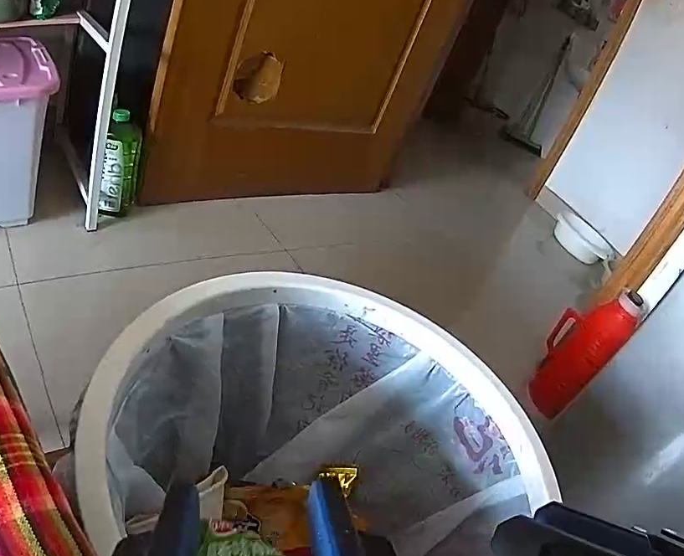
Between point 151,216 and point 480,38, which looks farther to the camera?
point 480,38

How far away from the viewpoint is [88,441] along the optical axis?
16.8cm

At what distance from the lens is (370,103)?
1.342 metres

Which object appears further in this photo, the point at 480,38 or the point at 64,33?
the point at 480,38

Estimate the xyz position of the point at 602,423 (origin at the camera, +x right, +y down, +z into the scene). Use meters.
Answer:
(0.343, 0.169, 0.587)

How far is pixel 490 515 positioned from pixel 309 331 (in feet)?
0.513

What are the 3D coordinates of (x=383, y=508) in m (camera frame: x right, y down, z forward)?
(0.032, 0.156, 0.329)

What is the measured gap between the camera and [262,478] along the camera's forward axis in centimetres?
34.1

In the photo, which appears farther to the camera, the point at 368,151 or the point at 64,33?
the point at 368,151

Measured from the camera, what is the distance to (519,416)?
0.931 feet

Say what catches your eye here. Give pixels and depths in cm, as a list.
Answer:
- green bottle [121,162]: 96.3 cm
- red thermos [582,350]: 98.8 cm
- white trash bin [502,396]: 29.2 cm

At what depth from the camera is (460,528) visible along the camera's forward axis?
285mm

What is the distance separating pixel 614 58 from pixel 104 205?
217.0cm

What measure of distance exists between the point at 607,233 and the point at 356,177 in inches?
53.76

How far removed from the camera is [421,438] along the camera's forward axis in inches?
12.57

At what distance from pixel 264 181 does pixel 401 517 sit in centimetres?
108.8

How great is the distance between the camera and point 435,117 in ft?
9.009

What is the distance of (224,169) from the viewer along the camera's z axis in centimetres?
119.0
